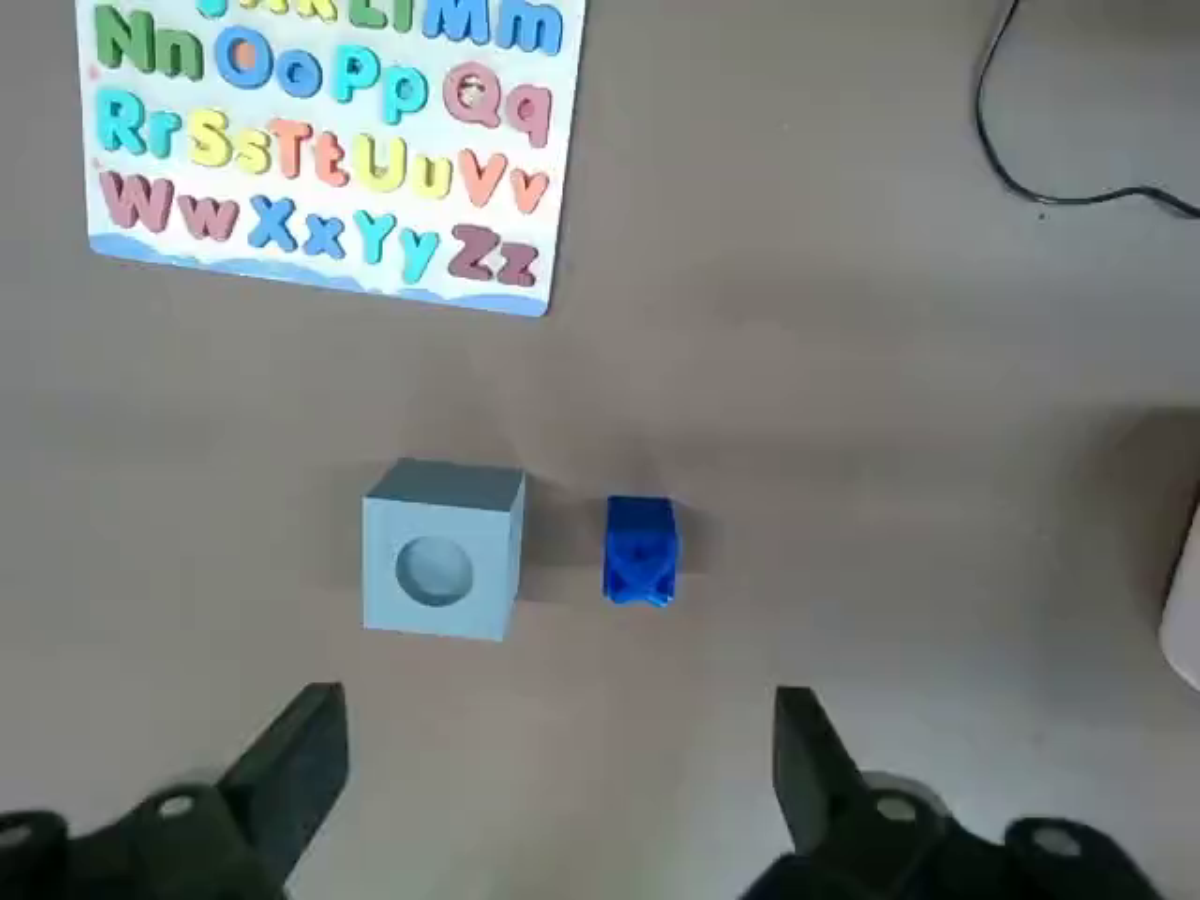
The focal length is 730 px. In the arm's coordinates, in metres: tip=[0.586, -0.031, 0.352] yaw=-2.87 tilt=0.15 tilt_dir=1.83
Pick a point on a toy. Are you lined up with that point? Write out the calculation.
Toy: at (638, 550)
Where the gripper would land: (600, 392)
Gap right in the picture ≈ 0.024 m
Gap up in the picture ≈ -0.088 m
Picture right, in the arm's axes = (cos(yaw), sin(yaw)) = (cos(-2.87), sin(-2.87)) = (-0.963, -0.268)
Picture up, in the arm's axes = (-sin(yaw), cos(yaw)) = (0.268, -0.963)
Move = gap right · picture right + gap up · picture up = 0.024 · (-0.963, -0.268) + (-0.088) · (0.268, -0.963) = (-0.047, 0.078) m
Target = tip + move = (0.586, -0.031) + (-0.047, 0.078) = (0.539, 0.047) m
Length of the move = √((-0.047)² + 0.078²) = 0.091 m
Lined up (within 0.02 m)? 0.091 ≥ 0.02, so no
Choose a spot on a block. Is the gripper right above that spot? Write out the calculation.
Block: at (443, 576)
Where the gripper would land: (600, 392)
Gap right in the picture ≈ -0.101 m
Gap up in the picture ≈ -0.109 m
Picture right, in the arm's axes = (cos(yaw), sin(yaw)) = (cos(-2.87), sin(-2.87)) = (-0.963, -0.268)
Picture up, in the arm's axes = (-sin(yaw), cos(yaw)) = (0.268, -0.963)
Move = gap right · picture right + gap up · picture up = -0.101 · (-0.963, -0.268) + (-0.109) · (0.268, -0.963) = (0.068, 0.132) m
Target = tip + move = (0.586, -0.031) + (0.068, 0.132) = (0.654, 0.101) m
Length of the move = √(0.068² + 0.132²) = 0.148 m
Lined up (within 0.02 m)? 0.148 ≥ 0.02, so no
